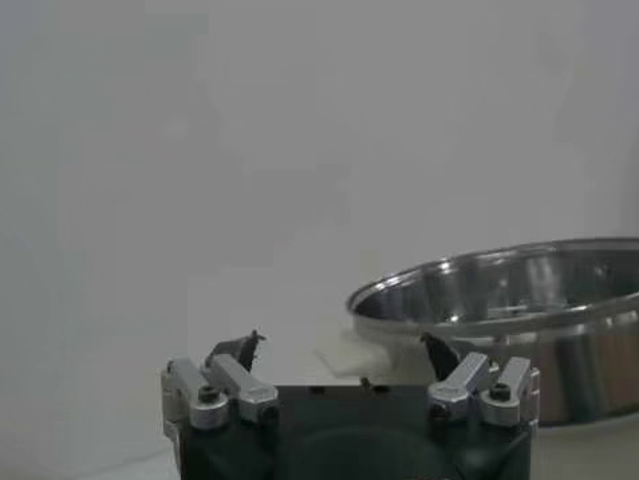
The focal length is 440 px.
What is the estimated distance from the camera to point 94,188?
62.4 centimetres

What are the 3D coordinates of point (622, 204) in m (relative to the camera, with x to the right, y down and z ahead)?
(0.597, -0.070, 0.870)

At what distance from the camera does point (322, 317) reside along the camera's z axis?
723mm

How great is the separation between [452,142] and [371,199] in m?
0.181

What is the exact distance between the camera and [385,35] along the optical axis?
2.313ft

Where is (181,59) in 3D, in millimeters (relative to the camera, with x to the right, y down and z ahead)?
(-198, -257, 632)

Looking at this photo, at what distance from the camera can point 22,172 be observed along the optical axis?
601 millimetres

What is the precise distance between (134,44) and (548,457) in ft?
2.195

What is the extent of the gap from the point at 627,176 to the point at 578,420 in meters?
0.778

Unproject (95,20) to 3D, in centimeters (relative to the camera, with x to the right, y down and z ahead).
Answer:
(-30.7, -30.0, 60.2)

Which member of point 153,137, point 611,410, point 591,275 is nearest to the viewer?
point 611,410

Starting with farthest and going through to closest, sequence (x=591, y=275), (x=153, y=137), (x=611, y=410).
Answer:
(x=153, y=137) > (x=591, y=275) > (x=611, y=410)

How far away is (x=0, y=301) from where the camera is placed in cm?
61.2

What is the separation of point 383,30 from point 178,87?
0.332 m

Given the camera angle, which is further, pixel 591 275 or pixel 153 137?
pixel 153 137

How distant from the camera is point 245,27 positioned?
25.54 inches

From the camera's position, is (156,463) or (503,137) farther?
(503,137)

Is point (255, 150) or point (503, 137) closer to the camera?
point (255, 150)

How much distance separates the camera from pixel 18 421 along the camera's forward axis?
2.075 ft

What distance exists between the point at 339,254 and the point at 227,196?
0.659 feet

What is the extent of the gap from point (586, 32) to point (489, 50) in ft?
0.732

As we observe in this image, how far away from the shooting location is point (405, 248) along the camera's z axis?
29.76 inches

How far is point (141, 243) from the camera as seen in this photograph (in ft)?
2.117
